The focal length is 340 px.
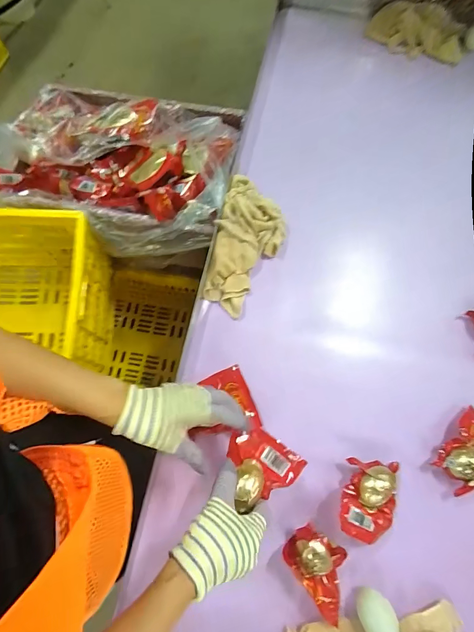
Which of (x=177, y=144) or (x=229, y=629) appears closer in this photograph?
(x=229, y=629)

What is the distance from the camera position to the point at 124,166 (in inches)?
26.72

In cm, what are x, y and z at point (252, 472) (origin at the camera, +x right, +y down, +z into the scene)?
(1.9, 19.0, 41.6)

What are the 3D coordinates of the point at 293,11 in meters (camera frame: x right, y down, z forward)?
(0.123, -0.663, 0.732)

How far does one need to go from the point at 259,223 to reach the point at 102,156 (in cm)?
34.2

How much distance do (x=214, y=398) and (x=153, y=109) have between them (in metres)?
0.562

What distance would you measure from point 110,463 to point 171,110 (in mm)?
620

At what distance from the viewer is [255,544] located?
1.207 ft

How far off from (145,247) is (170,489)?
16.79 inches

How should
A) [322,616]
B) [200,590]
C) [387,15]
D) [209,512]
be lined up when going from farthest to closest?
1. [387,15]
2. [322,616]
3. [209,512]
4. [200,590]

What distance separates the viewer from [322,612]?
439mm

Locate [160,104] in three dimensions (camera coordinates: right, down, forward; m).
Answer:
(-0.148, -0.408, 0.646)

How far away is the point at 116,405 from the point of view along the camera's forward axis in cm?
37.4

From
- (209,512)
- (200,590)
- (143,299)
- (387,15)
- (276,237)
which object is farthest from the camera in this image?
(143,299)

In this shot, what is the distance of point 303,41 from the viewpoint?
2.341 ft

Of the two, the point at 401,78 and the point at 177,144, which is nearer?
the point at 177,144

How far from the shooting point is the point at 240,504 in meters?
0.400

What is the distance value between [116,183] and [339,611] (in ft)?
2.504

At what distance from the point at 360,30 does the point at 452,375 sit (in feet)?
2.436

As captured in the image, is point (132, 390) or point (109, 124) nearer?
point (132, 390)

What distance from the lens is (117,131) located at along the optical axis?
2.073 feet

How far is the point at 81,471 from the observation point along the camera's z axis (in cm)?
22.8

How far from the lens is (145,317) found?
41.54 inches
